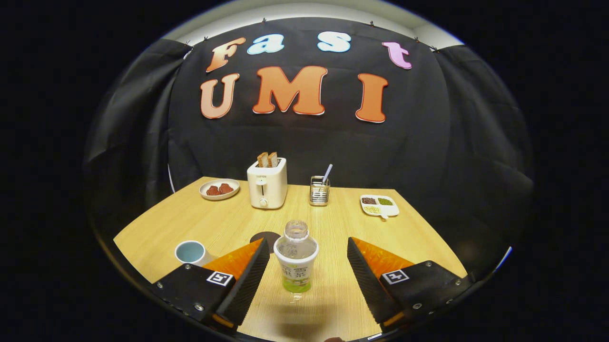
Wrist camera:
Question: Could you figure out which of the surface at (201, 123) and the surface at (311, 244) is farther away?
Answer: surface at (201, 123)

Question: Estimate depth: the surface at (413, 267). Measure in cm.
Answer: 6

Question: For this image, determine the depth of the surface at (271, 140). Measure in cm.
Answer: 70

